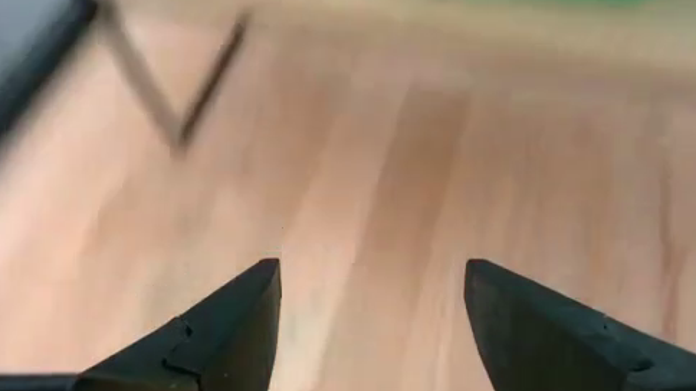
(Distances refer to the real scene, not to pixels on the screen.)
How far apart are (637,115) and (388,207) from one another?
0.20 metres

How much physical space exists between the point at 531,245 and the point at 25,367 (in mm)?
337

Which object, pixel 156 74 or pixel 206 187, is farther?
pixel 156 74

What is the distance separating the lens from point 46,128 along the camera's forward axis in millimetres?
375

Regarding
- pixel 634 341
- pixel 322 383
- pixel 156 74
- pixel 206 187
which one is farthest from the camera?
pixel 156 74

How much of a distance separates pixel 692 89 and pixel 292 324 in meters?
0.24

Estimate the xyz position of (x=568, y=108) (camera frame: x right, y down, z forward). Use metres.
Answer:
(0.167, -0.066, 0.357)

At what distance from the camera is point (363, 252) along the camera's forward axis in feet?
1.03

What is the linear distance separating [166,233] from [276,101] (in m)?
0.14

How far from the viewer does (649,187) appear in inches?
12.67

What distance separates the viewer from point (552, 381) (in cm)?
7.4

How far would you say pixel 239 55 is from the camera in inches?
15.98

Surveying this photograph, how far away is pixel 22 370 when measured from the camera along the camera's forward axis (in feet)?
0.95

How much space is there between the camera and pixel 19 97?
1.226ft

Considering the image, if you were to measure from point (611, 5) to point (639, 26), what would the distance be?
0.047 ft

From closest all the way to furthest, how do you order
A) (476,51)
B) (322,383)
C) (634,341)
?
(634,341) < (476,51) < (322,383)

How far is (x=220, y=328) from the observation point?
0.229 ft

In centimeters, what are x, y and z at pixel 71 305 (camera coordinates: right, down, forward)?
(-18.8, 7.5, 30.7)

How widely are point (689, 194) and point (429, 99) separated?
189 millimetres

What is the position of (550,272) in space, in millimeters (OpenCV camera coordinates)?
(128, 49, 299)

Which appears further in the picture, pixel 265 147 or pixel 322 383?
pixel 265 147

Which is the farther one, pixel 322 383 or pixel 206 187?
pixel 206 187

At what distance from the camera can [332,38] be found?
0.692ft
